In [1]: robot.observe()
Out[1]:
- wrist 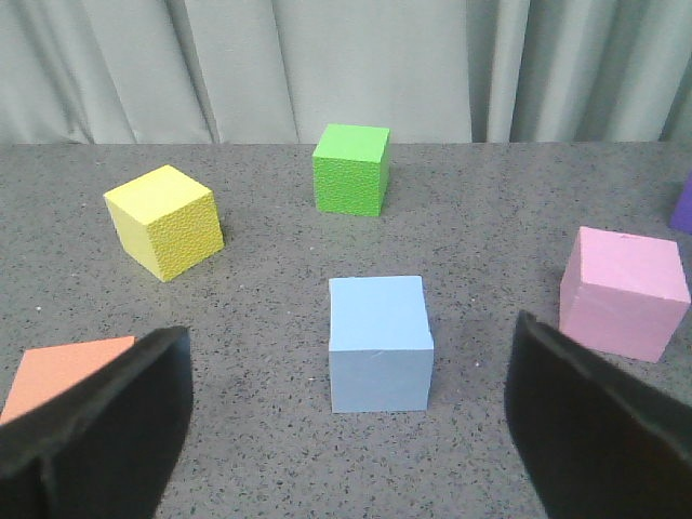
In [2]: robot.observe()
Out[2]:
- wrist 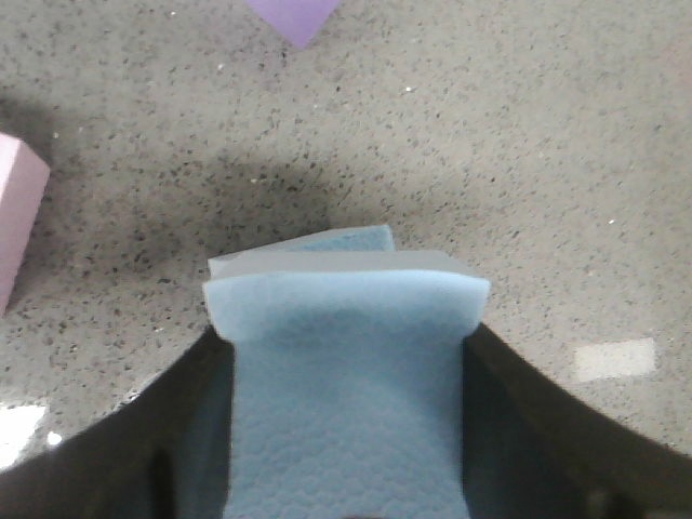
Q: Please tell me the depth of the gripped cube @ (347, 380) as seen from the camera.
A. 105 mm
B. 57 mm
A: A
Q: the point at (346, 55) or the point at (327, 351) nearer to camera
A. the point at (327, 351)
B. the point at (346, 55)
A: A
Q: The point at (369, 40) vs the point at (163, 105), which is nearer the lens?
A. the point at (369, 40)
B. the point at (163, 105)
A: B
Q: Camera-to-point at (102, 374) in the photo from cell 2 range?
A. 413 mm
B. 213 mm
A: B
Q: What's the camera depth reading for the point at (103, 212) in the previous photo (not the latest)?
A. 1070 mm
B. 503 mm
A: B
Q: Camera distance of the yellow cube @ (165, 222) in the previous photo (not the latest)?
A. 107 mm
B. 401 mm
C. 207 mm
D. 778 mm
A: B
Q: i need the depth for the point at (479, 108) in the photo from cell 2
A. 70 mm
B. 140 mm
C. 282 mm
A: C
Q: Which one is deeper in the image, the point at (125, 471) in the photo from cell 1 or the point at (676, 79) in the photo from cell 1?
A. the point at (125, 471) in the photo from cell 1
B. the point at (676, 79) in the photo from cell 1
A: B
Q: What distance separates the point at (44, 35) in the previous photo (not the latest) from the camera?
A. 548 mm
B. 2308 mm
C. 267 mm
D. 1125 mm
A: A
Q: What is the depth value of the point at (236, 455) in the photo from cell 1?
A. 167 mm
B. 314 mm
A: B
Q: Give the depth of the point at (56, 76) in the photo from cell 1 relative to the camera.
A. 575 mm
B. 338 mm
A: A
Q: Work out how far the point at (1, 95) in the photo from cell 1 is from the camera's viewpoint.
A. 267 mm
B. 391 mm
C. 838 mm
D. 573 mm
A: D
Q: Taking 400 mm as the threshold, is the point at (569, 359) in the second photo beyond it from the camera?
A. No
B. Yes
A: A
